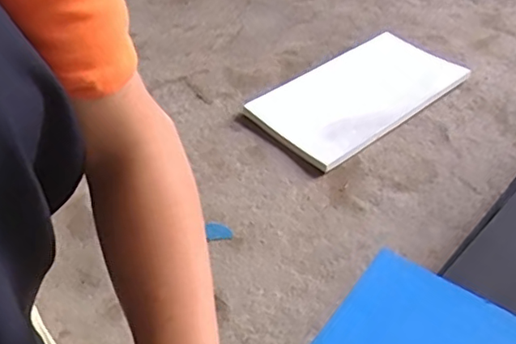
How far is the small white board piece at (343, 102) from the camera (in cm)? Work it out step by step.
Endpoints: (243, 112), (470, 72)
Actual size ~ 31.1 cm
Size in the image = sqrt((470 - 243)**2 + (112 - 72)**2) = 230 px
Focal length ~ 560 px
Depth = focal length * actual size / size in the image = 560 * 31.1 / 230 = 75.7 cm
